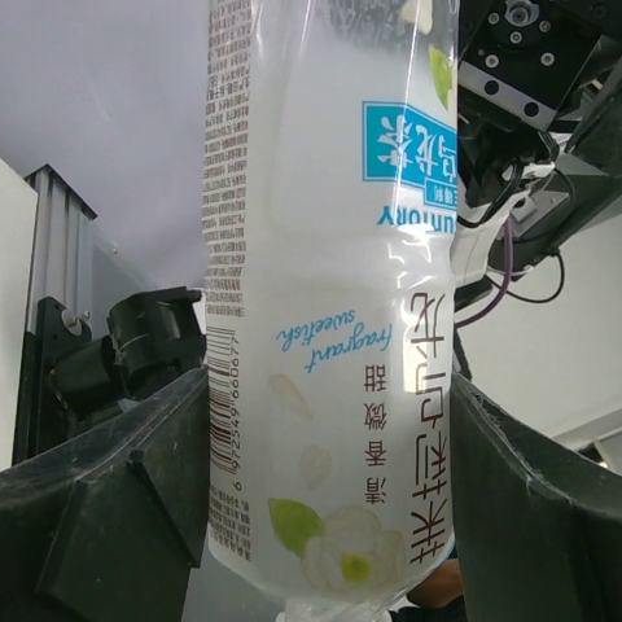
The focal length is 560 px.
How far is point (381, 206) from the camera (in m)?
0.119
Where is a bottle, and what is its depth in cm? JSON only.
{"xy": [328, 204], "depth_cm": 11.7}
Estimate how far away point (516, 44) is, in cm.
24.3
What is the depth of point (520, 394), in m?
2.481
